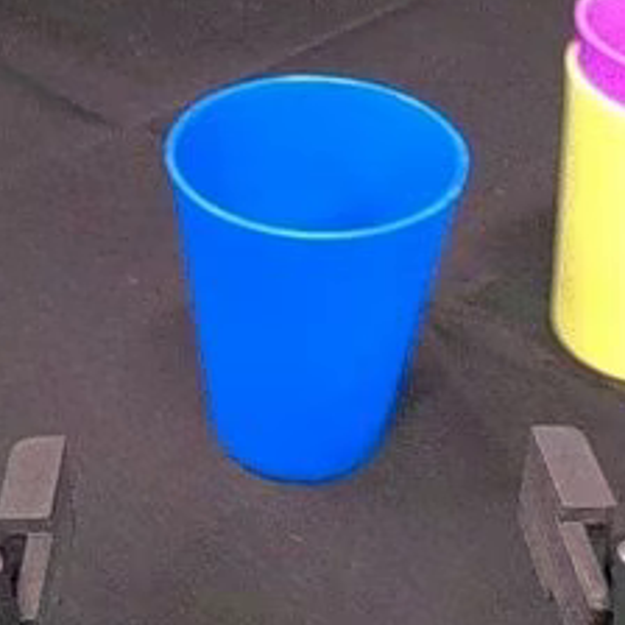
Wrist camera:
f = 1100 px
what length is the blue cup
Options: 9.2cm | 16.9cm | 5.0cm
9.2cm
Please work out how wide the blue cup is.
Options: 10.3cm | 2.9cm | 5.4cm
5.4cm
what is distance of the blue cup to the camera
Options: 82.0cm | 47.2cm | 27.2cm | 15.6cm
27.2cm
